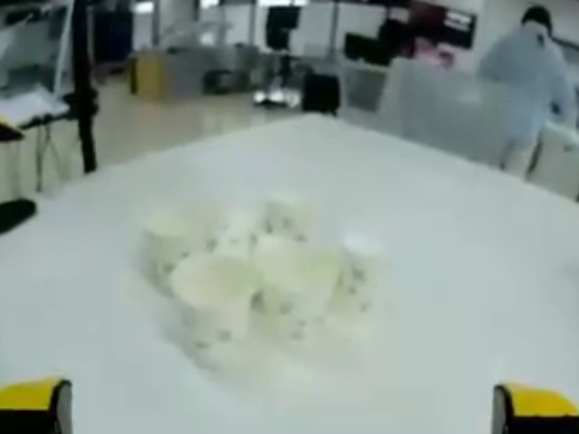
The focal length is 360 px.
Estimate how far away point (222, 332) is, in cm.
29.3
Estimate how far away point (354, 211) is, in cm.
60.9
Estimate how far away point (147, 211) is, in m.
0.56
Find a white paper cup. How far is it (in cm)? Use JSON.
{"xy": [212, 282], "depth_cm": 29.3}
